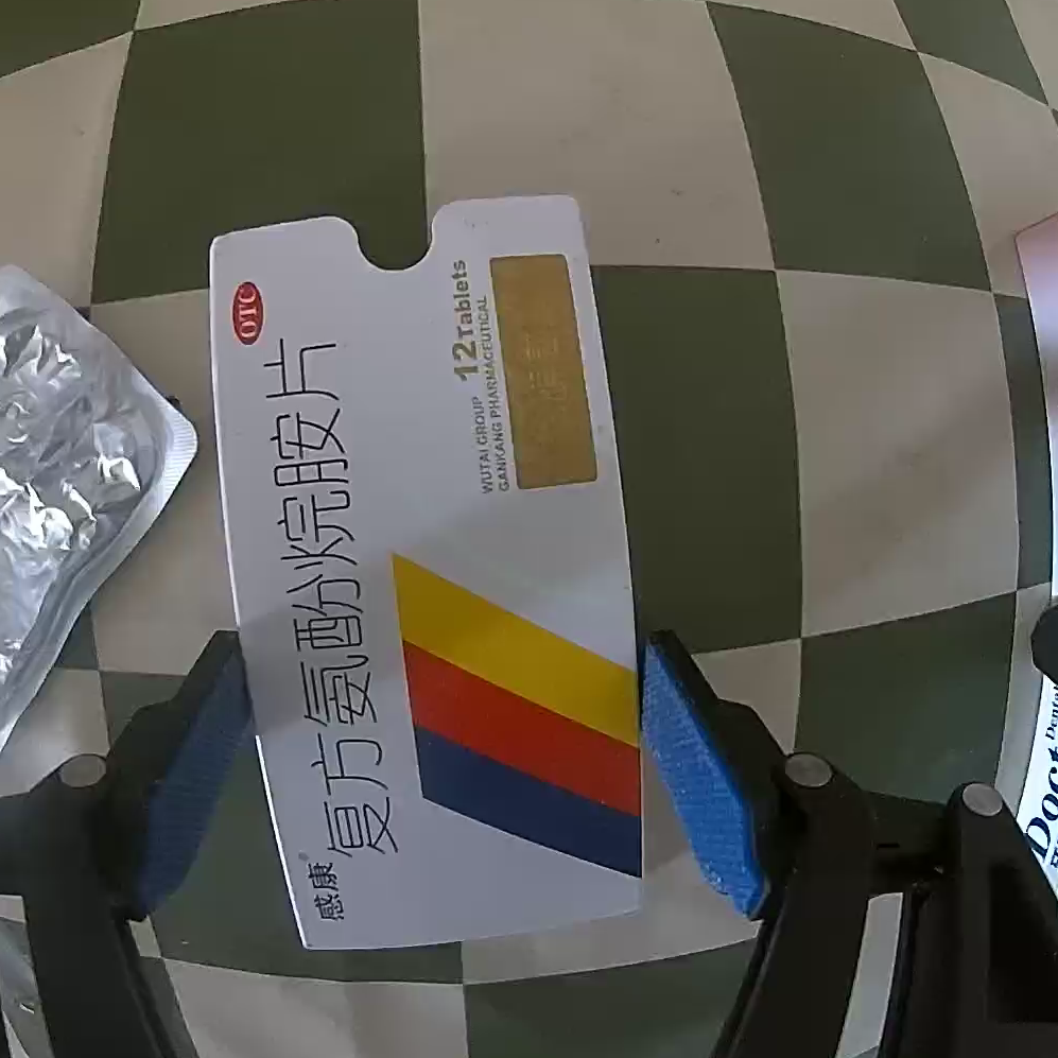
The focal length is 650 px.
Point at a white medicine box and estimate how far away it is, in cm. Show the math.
Location: (417, 512)
Opposite edges: (233, 598), (629, 552)
Size in the image = √((629 - 233)² + (598 - 552)²) = 399 px
Physical size ≈ 7.9 cm
Depth = focal length · physical size / size in the image = 650 · 7.9 / 399 = 12.9 cm
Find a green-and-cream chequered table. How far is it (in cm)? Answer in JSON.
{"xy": [288, 98], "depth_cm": 13.2}
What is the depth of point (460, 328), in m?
0.13
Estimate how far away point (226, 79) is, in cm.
13.3
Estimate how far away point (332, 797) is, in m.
0.12
